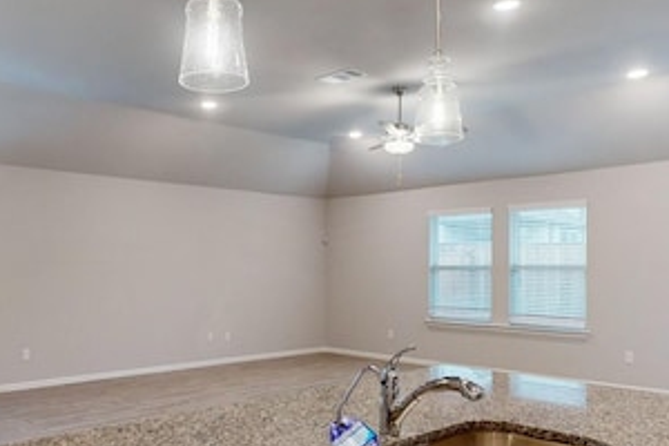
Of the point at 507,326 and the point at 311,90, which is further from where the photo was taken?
the point at 507,326

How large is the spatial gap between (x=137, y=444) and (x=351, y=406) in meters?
0.74

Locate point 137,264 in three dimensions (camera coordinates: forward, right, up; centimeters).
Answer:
(740, -239, -50)

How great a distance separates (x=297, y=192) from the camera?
9.24 metres

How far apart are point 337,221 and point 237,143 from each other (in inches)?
100

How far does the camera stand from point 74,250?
681 cm

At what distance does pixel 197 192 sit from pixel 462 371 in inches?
236

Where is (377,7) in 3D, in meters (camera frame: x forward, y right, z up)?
(3.94, 0.23, 1.27)

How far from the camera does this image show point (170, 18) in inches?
154

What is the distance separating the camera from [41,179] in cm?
653

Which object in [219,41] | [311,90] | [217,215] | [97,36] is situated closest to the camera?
[219,41]

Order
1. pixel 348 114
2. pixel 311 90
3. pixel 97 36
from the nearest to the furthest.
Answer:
pixel 97 36
pixel 311 90
pixel 348 114

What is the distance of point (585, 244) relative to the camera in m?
7.40

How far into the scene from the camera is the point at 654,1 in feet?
13.6

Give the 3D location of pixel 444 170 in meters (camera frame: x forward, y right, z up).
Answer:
(8.14, 1.28, 0.62)

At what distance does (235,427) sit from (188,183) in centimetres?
645

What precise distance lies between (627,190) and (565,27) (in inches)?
123

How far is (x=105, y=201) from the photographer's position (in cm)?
712

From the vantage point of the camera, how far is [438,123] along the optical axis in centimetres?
259

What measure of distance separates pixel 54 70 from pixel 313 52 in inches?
81.0

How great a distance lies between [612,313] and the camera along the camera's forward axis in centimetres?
717

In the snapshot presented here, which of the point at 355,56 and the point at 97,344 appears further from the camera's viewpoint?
the point at 97,344

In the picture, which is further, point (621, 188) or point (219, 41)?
point (621, 188)
